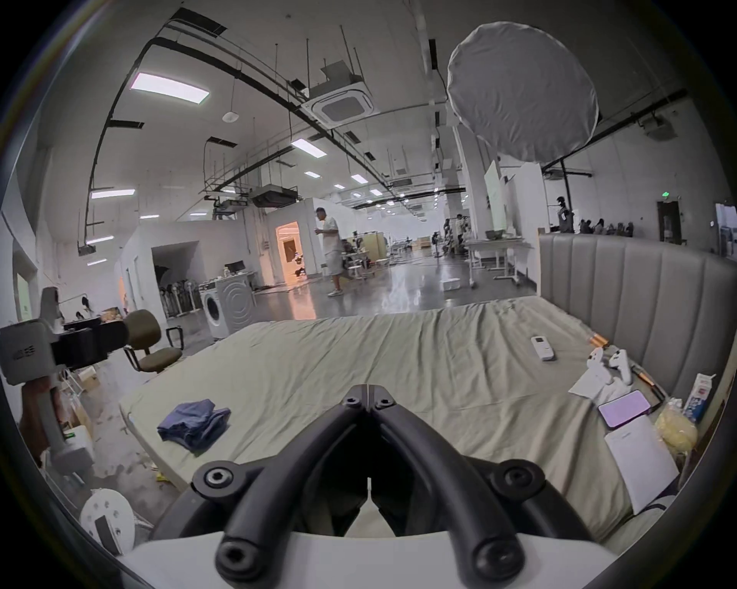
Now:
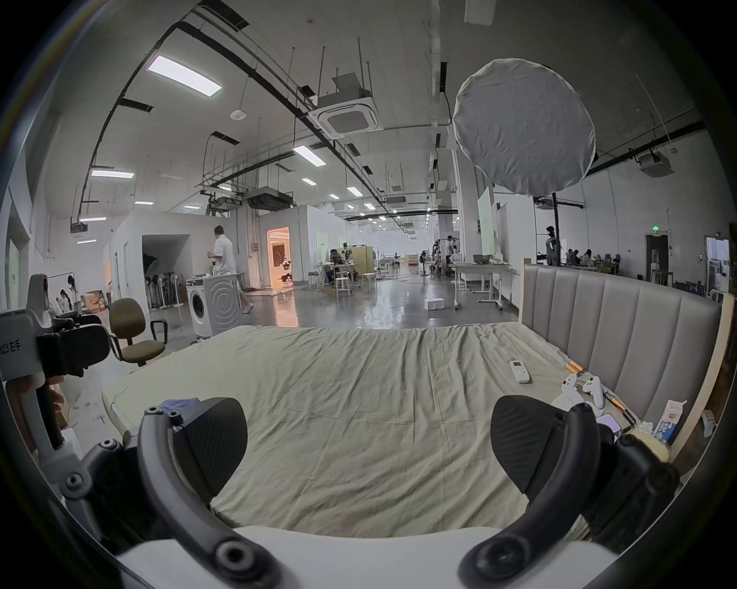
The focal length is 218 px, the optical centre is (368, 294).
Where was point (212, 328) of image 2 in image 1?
[228, 329]
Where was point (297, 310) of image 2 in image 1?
[313, 303]
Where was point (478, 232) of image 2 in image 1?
[488, 208]
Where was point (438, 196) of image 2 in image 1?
[444, 175]
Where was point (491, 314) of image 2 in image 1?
[508, 290]
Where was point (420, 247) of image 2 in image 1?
[431, 228]
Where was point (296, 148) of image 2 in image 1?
[294, 143]
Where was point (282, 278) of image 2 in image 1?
[296, 273]
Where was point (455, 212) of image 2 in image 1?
[463, 190]
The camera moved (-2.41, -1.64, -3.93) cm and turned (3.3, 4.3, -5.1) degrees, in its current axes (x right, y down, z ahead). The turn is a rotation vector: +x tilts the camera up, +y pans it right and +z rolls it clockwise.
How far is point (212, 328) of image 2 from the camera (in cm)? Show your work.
Match in image 1: (228, 329)
Lens distortion: too large to triangulate
Estimated depth: about 232.3 cm
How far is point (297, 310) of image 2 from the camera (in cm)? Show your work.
Match in image 1: (313, 303)
Lens distortion: small
With the camera's turn undone = (313, 303) rotated by (-3.3, -4.3, 5.1) degrees = (294, 310)
Shift in x = 294 - 297 = -3 px, too small to triangulate
Estimated depth: about 418.7 cm
